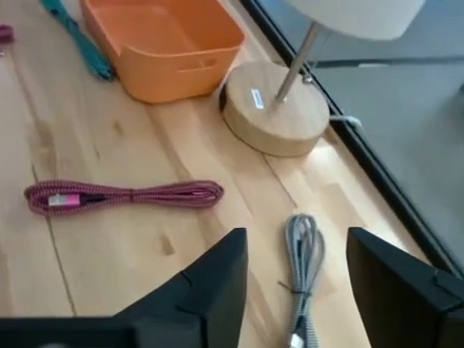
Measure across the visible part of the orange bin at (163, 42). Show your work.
Physical size ≈ 15.0 cm
Opposite edges: (103, 52), (238, 52)
Apparent size = 238 − 103 = 135 px
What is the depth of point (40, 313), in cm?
24.7
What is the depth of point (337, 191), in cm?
42.4
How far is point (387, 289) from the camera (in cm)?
7.8
